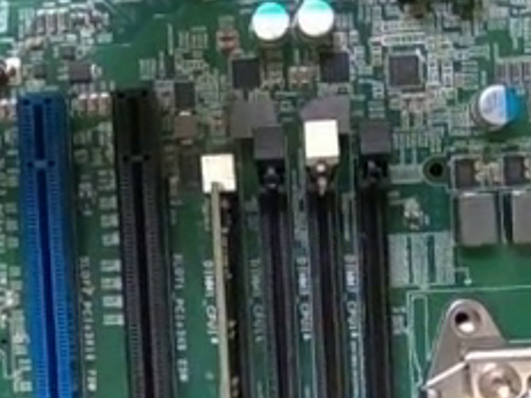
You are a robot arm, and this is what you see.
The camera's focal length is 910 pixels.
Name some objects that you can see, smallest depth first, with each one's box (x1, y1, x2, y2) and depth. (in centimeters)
1. cylindrical capacitor: [471, 83, 522, 131], 18.3 cm
2. cylindrical capacitor: [251, 2, 292, 46], 18.8 cm

